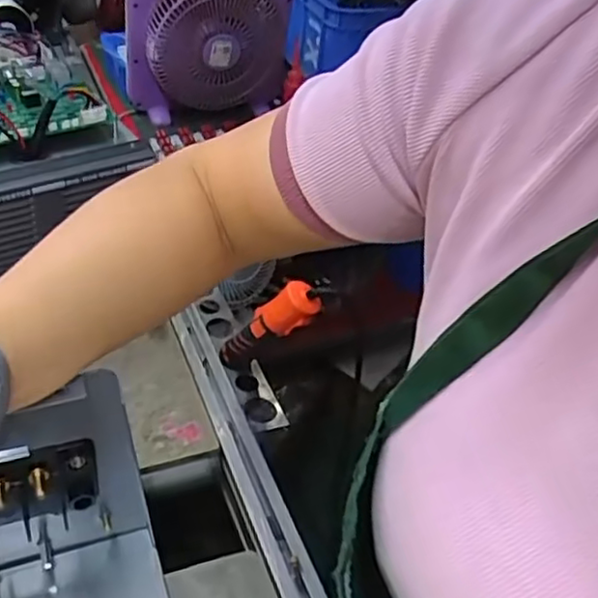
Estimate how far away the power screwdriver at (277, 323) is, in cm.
79.8
